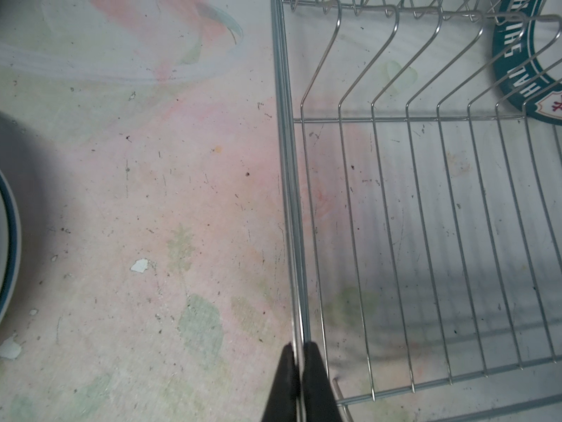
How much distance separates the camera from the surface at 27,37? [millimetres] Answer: 225
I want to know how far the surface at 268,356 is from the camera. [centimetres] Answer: 18.0
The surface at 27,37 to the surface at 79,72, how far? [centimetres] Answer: 5.0
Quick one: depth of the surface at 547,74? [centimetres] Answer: 20.5
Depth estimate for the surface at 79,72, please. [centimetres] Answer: 22.1
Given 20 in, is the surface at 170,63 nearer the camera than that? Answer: yes
